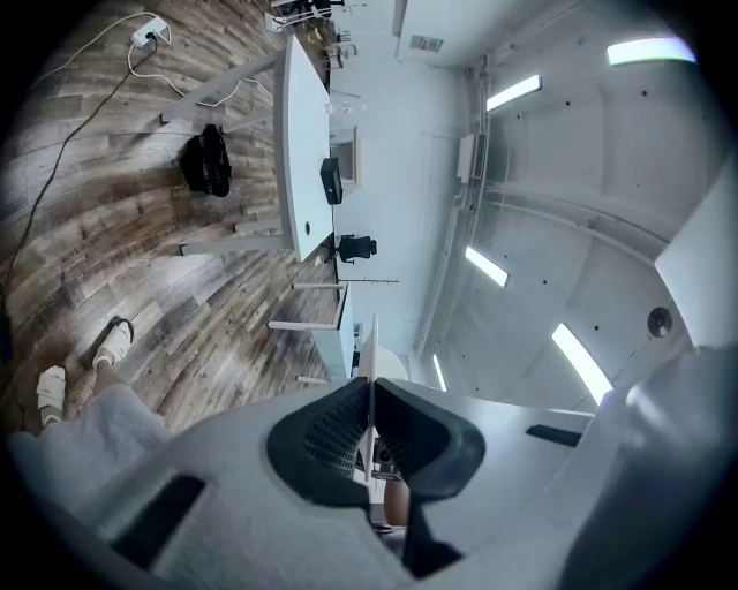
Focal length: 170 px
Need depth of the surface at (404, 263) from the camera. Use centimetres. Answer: 443.2 centimetres
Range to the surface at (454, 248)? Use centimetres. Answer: 380.2 centimetres
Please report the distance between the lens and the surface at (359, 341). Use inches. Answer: 210.8 inches
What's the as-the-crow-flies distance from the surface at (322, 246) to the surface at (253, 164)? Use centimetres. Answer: 227.2 centimetres
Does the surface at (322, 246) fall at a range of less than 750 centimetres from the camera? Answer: yes
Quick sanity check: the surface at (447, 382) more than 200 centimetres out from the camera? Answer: yes
